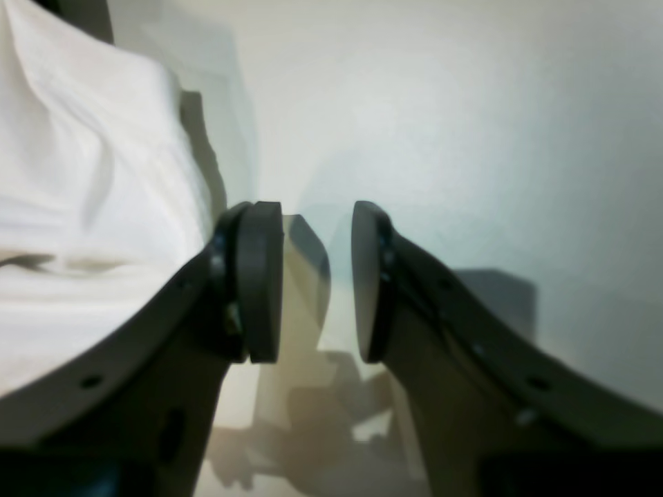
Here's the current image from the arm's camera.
<question>Please determine how far apart the t-shirt near (31,207) and the surface at (570,20) are.</question>
<answer>0.202 metres</answer>
<question>Tell me how far into the scene the t-shirt near (31,207) sits, measured from the camera.</question>
<answer>0.148 metres</answer>
<question>From where the camera sits, does the surface at (34,296) lie nearer than the surface at (570,20)?</question>
<answer>no</answer>
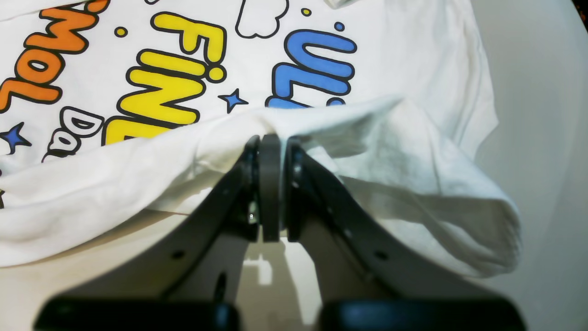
<question>Please determine how far apart the surface at (444,73) and the surface at (268,186) are.</question>
<answer>0.238 metres</answer>
<question>Tell me how far into the scene the surface at (268,186) sits, measured from the camera.</question>
<answer>0.098 metres</answer>
<question>From where the camera sits, does the surface at (444,73) lie nearer than the surface at (35,132)?</question>
<answer>no</answer>
